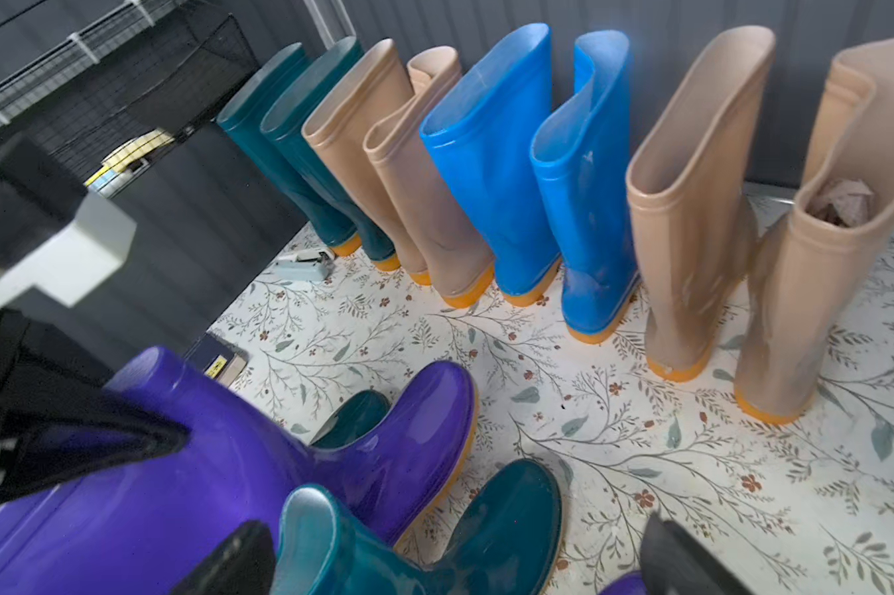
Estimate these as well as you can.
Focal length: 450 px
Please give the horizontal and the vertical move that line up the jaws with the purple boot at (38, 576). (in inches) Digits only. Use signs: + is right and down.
(-8.2, 4.9)
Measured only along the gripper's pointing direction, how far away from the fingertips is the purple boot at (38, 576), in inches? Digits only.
2.8
